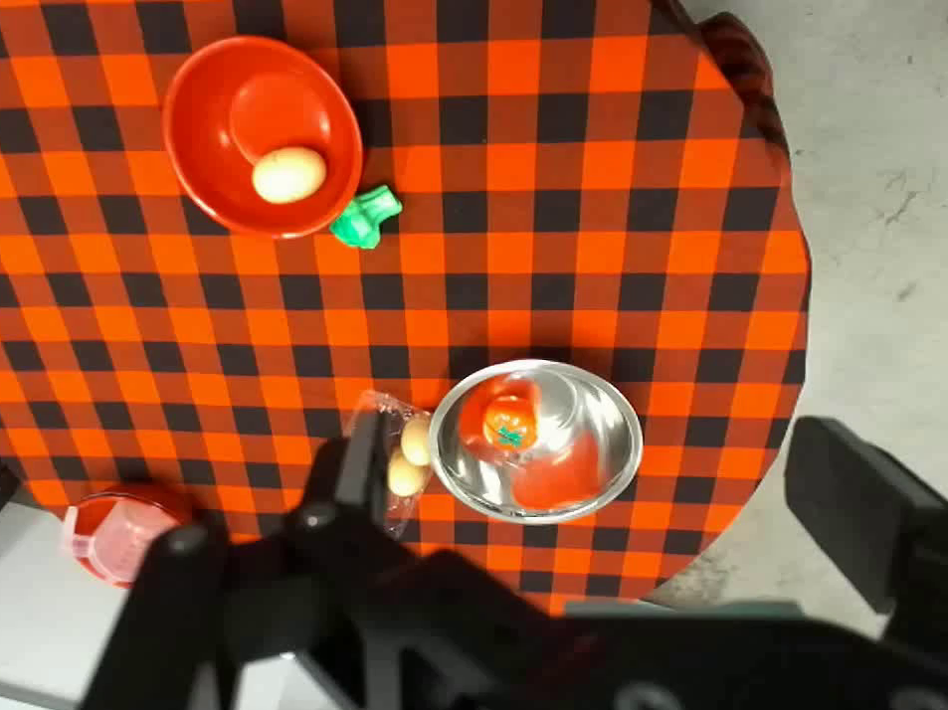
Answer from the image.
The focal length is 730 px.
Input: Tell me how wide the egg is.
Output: 6.3 cm
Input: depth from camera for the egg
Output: 60.6 cm
